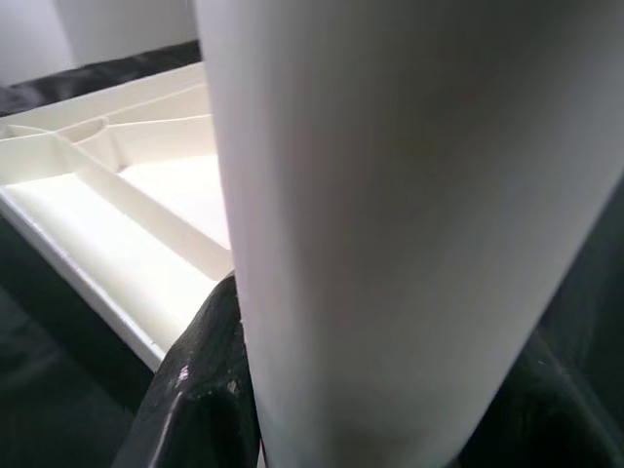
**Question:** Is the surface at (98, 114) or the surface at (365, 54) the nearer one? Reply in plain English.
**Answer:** Of the surface at (98, 114) and the surface at (365, 54), the camera is closer to the surface at (365, 54).

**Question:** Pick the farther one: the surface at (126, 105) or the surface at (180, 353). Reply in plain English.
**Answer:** In terms of distance to the camera, between the surface at (126, 105) and the surface at (180, 353) the larger belongs to the surface at (126, 105).

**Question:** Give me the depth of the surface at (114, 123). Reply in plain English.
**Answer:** The depth of the surface at (114, 123) is 27.0 centimetres.

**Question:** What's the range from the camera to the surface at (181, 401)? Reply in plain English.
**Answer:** From where the picture was taken, the surface at (181, 401) is about 5.5 centimetres away.

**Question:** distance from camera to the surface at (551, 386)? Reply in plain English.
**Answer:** The photo places the surface at (551, 386) at a depth of 5.6 centimetres.

